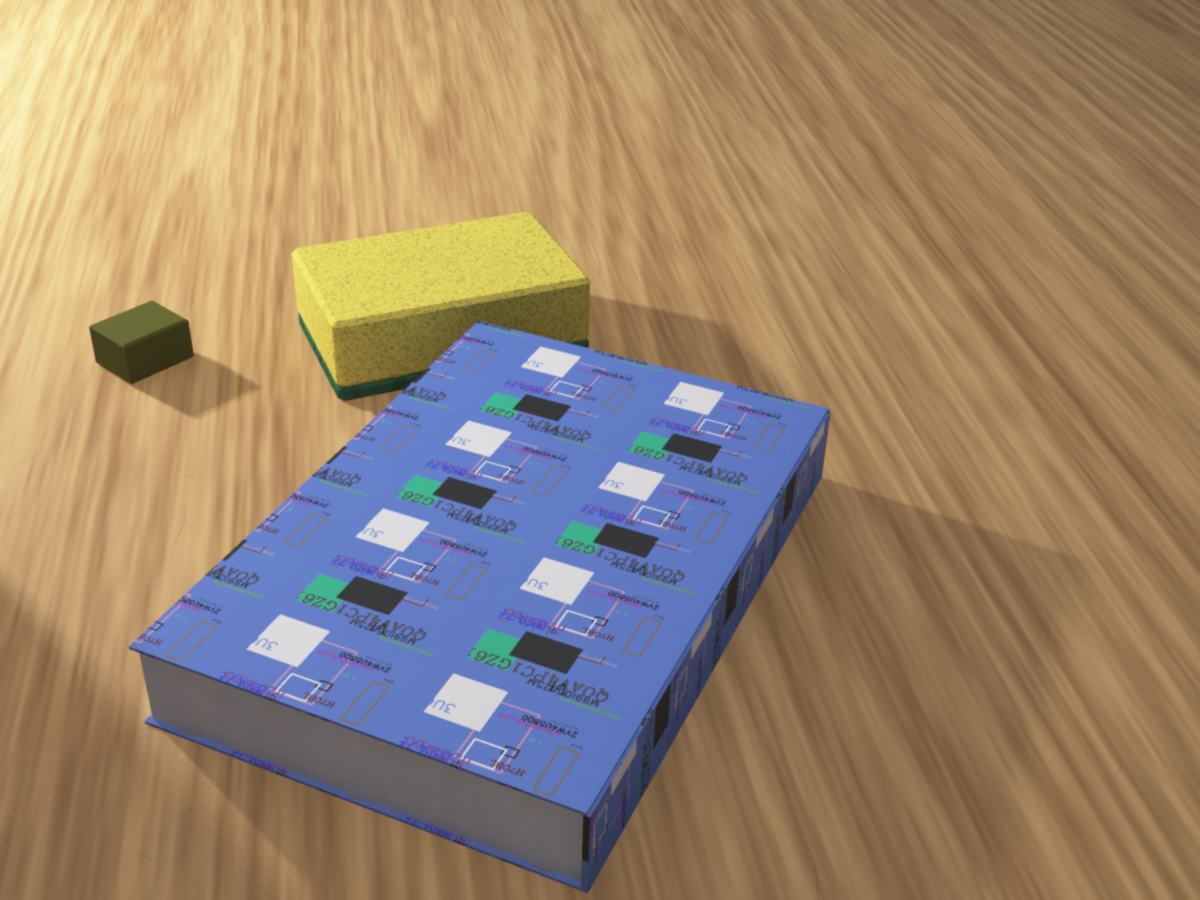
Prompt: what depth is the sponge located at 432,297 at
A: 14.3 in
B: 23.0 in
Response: B

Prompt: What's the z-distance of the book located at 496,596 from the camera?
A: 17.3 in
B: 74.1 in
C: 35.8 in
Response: A

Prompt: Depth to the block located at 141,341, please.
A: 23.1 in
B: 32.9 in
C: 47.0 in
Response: A

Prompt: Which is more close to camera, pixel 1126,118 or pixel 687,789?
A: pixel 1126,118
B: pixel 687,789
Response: B

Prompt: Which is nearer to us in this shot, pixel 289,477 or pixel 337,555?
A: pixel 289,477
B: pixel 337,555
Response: B

